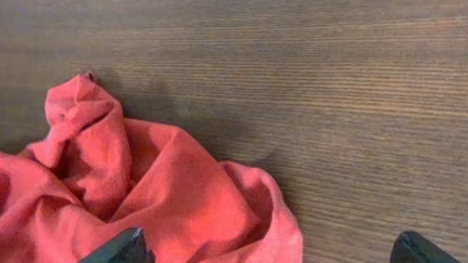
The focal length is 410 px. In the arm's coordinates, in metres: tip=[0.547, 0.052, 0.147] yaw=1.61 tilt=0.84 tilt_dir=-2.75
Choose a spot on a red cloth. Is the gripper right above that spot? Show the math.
Red cloth: pixel (25, 209)
Going straight down, the gripper lands at: (366, 250)
Gap right in the picture ≈ -0.239 m
Gap up in the picture ≈ 0.026 m
Picture right, in the arm's axes = (cos(yaw), sin(yaw)) = (cos(1.61), sin(1.61)) = (-0.039, 0.999)
Picture up, in the arm's axes = (-sin(yaw), cos(yaw)) = (-0.999, -0.039)
Move = gap right × picture right + gap up × picture up = -0.239 × (-0.039, 0.999) + 0.026 × (-0.999, -0.039) = (-0.017, -0.240) m
Goal = tip + move = (0.547, 0.052) + (-0.017, -0.240) = (0.530, -0.188) m
Length of the move = √((-0.017)² + (-0.240)²) = 0.241 m
Lined up (within 0.02 m)? 0.241 ≥ 0.02, so no
